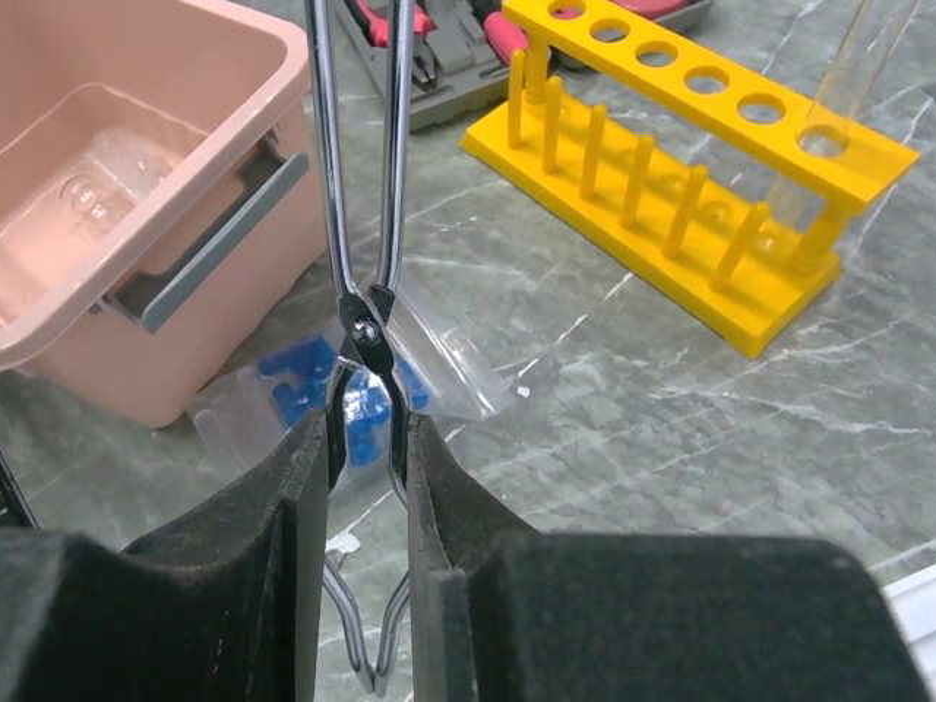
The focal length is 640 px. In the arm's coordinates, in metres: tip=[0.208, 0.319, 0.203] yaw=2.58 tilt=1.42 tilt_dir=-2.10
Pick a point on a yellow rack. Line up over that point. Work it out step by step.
Yellow rack: at (699, 240)
Where the gripper would land: (452, 585)
Gap right in the image ~ 0.152 m
Gap up in the image ~ 0.179 m
Image right, in the arm's axes = (cos(yaw), sin(yaw)) = (cos(2.58), sin(2.58)) = (-0.846, 0.533)
Image up, in the arm's axes = (-sin(yaw), cos(yaw)) = (-0.533, -0.846)
Move = gap right * image right + gap up * image up = 0.152 * (-0.846, 0.533) + 0.179 * (-0.533, -0.846) = (-0.224, -0.070) m
Target = tip + move = (0.208, 0.319) + (-0.224, -0.070) = (-0.016, 0.249) m
Length of the move = sqrt((-0.224)**2 + (-0.070)**2) = 0.235 m
Lined up to begin with (within 0.02 m)? 0.235 >= 0.02, so no
